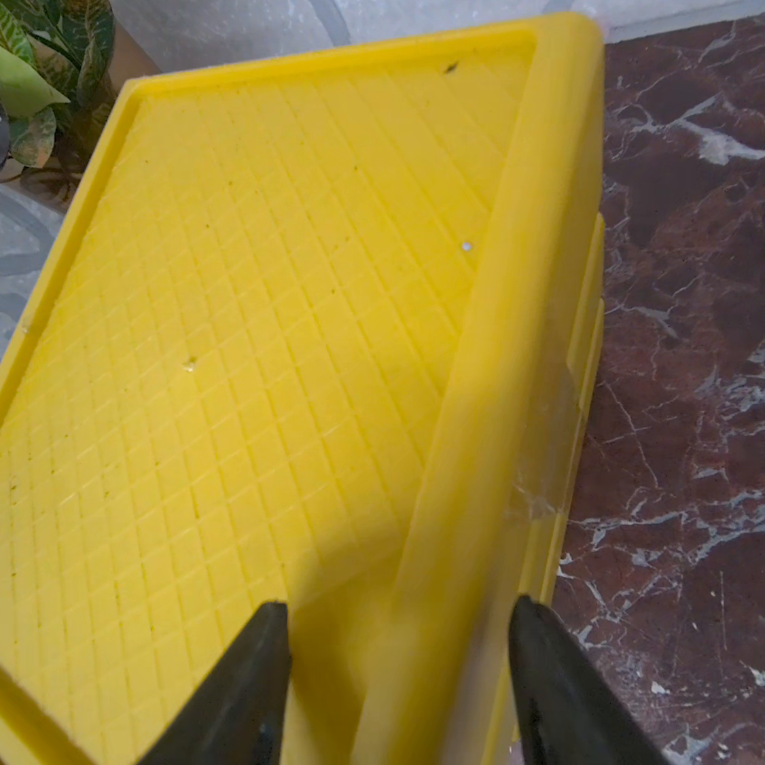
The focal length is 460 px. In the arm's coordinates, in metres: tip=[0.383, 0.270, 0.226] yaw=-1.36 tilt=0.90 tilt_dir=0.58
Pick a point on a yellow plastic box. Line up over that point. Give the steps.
Yellow plastic box: at (255, 337)
Where the gripper would land: (400, 622)
Error right in the picture ≈ -0.040 m
Error up in the picture ≈ 0.064 m
Picture right, in the arm's axes = (cos(yaw), sin(yaw)) = (cos(-1.36), sin(-1.36)) = (0.209, -0.978)
Picture up, in the arm's axes = (-sin(yaw), cos(yaw)) = (0.978, 0.209)
Move = error right × picture right + error up × picture up = -0.040 × (0.209, -0.978) + 0.064 × (0.978, 0.209) = (0.054, 0.052) m
New position = tip + move = (0.383, 0.270) + (0.054, 0.052) = (0.437, 0.322) m
Length of the move = √(0.054² + 0.052²) = 0.075 m
Lined up already (within 0.02 m)? 0.075 ≥ 0.02, so no
